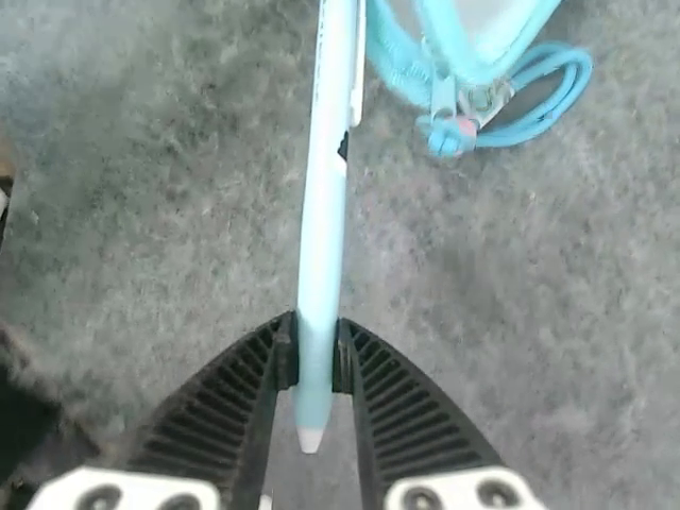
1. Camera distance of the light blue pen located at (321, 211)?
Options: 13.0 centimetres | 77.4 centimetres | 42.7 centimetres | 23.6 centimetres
13.0 centimetres
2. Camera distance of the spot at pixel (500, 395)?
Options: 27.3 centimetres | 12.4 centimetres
27.3 centimetres
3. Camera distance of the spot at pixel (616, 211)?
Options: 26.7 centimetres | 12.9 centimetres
26.7 centimetres
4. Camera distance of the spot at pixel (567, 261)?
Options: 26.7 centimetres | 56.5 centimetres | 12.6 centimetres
26.7 centimetres
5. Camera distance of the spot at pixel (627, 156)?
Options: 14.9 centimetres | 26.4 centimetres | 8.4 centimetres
26.4 centimetres
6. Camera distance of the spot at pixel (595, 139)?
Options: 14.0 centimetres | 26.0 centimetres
26.0 centimetres
